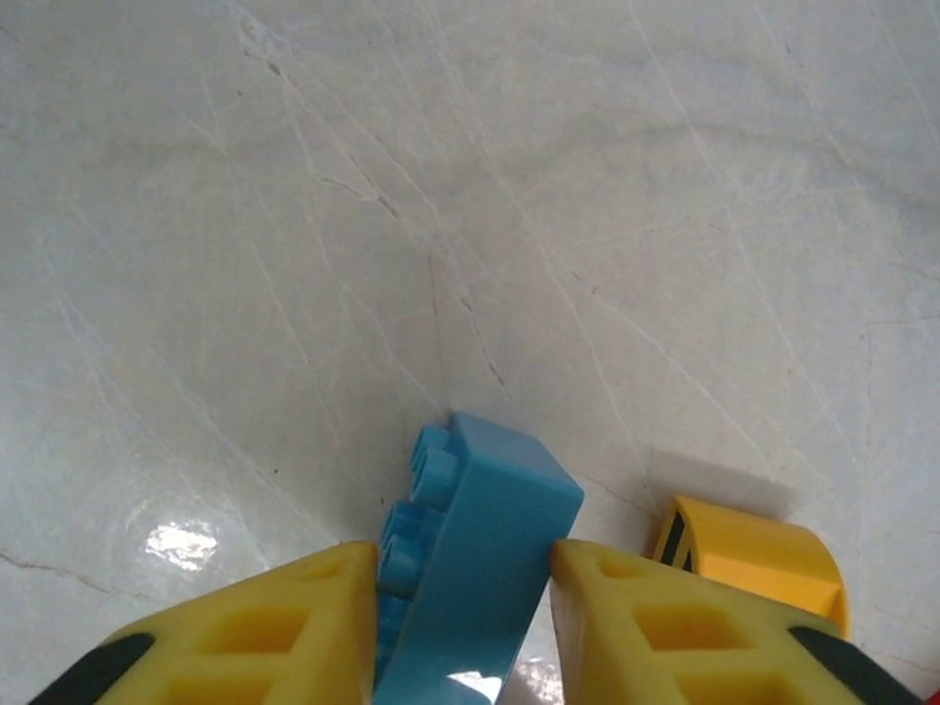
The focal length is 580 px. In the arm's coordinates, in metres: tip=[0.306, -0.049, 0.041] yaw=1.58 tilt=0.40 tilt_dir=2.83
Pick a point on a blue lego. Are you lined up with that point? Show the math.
Blue lego: at (488, 510)
Spot straight below the gripper: (466, 572)
Gap right in the picture: about 0.003 m
Gap up in the picture: about 0.011 m
Picture right, in the arm's axes = (cos(yaw), sin(yaw)) = (cos(1.58), sin(1.58)) = (-0.009, 1.000)
Picture up, in the arm's axes = (-sin(yaw), cos(yaw)) = (-1.000, -0.009)
Move = gap right * picture right + gap up * picture up = 0.003 * (-0.009, 1.000) + 0.011 * (-1.000, -0.009) = (-0.011, 0.003) m
New position = tip + move = (0.306, -0.049) + (-0.011, 0.003) = (0.295, -0.046) m
Length of the move = sqrt((-0.011)^2 + 0.003^2) = 0.011 m
Lined up (within 0.02 m)? 0.011 < 0.02, so yes
